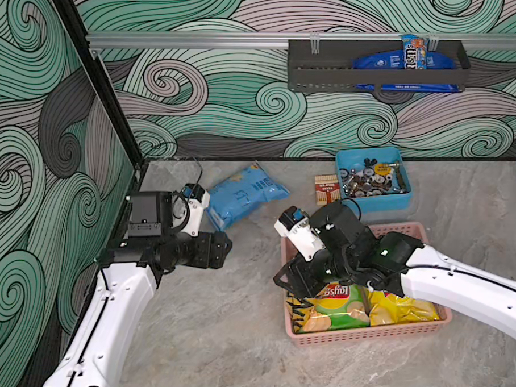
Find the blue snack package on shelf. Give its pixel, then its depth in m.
(413, 55), 0.915 m
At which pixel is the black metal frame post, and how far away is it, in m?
(91, 67), 1.003 m
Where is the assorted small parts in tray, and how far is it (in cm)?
(374, 179), 117.4 cm
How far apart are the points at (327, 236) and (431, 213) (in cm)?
57.9
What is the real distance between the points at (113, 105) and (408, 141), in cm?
82.7
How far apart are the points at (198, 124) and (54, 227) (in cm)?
44.9
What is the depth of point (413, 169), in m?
1.219
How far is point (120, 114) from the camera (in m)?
1.131
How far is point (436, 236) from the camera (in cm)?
106.1
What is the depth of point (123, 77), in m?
1.069
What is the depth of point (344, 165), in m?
1.208
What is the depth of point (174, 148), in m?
1.252
